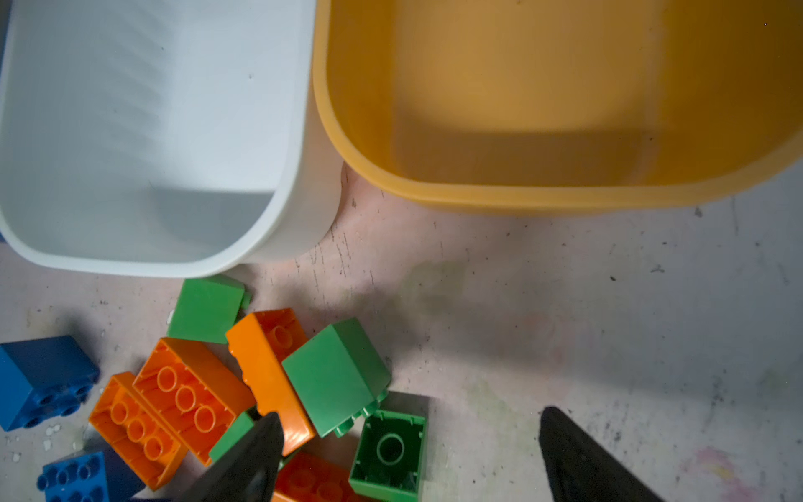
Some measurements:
To push the orange lego at 196,394 away from the green brick at 336,370, which side of the orange lego at 196,394 does my hand go on, left or right, from the camera's view?
Answer:
Right.
Filling the blank in 'the orange lego at 196,394 is to the ___ of the green brick at 336,370', which word makes it false, right or left?
Answer:
Right.
Dragging the white tub at 171,162 to the left in the image: away from the centre or toward the centre?
Answer:
Away from the centre.
To move the white tub at 171,162 closer to the middle of the picture, which way would it have to go, left or right?
Answer:
Right.
